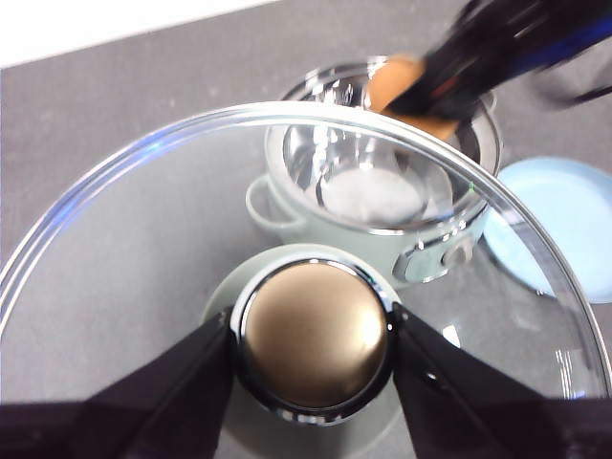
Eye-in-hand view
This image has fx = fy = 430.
I want to know how far the steamer at (382,201) is from the camera. Roughly is fine.
50 cm

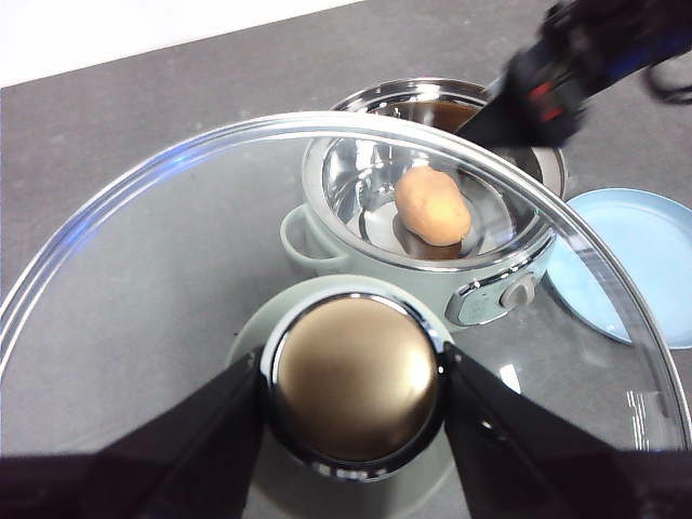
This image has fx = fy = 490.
I want to know how far the point at (119,74) is from the camera. Roughly is fine.
75 cm

